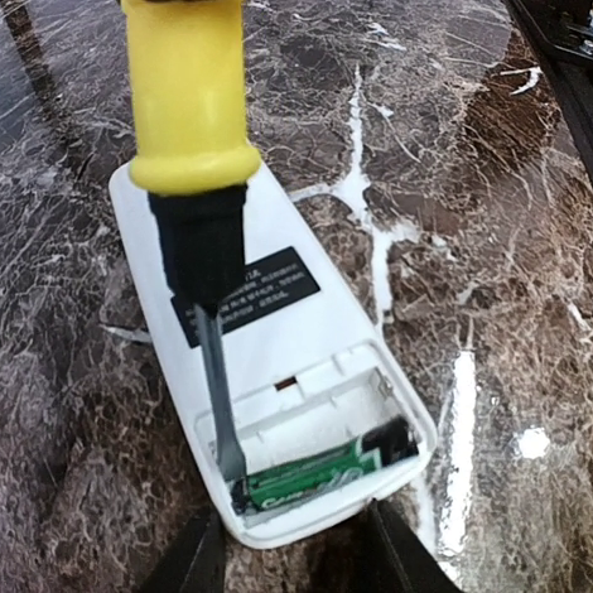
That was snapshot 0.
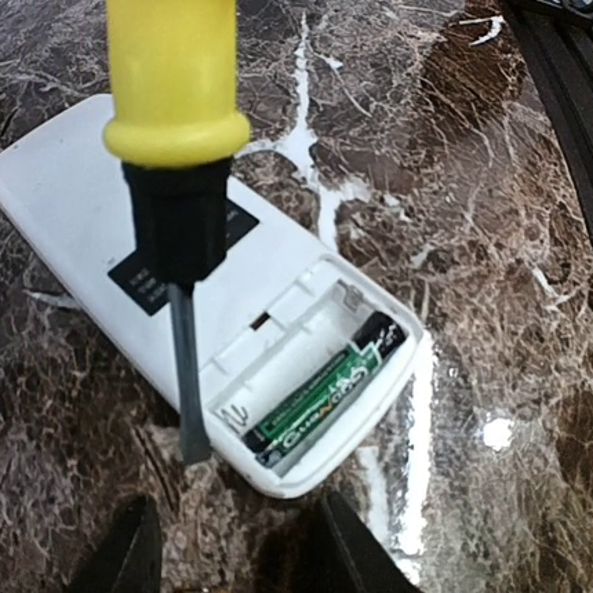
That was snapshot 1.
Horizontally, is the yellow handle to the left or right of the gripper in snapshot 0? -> left
